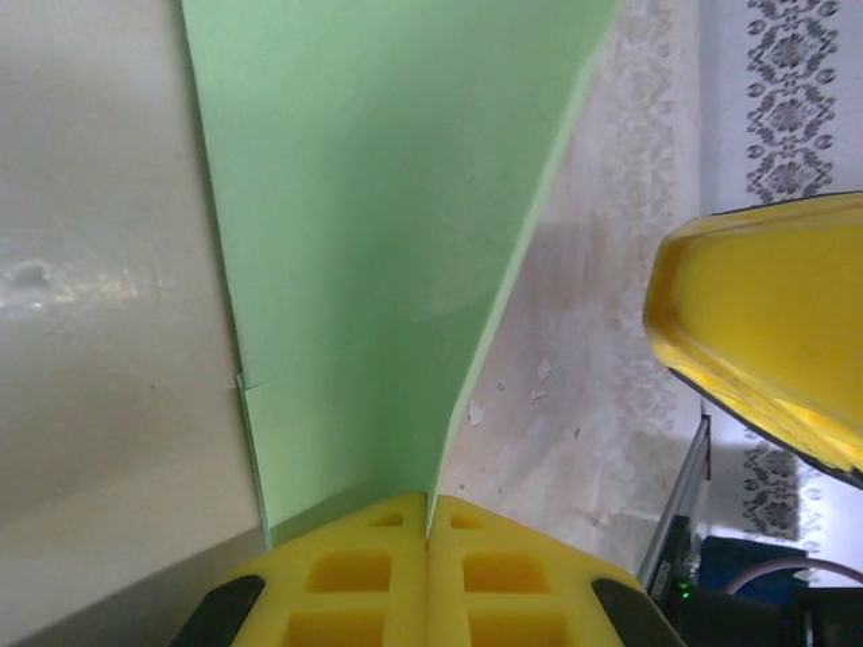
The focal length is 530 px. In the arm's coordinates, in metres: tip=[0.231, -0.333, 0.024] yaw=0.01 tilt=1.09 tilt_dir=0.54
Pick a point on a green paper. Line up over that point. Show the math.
Green paper: pixel (384, 135)
Going straight down, the gripper lands at: (374, 510)
Error right in the image ≈ -0.006 m
Error up in the image ≈ 0.067 m
Image right, in the arm's axes = (cos(yaw), sin(yaw)) = (cos(0.01), sin(0.01)) = (1.000, 0.010)
Image up, in the arm's axes = (-sin(yaw), cos(yaw)) = (-0.010, 1.000)
Move = error right × image right + error up × image up = -0.006 × (1.000, 0.010) + 0.067 × (-0.010, 1.000) = (-0.007, 0.067) m
New position = tip + move = (0.231, -0.333) + (-0.007, 0.067) = (0.224, -0.266) m
Length of the move = √((-0.007)² + 0.067²) = 0.067 m
Lined up already (within 0.02 m)? 0.067 ≥ 0.02, so no
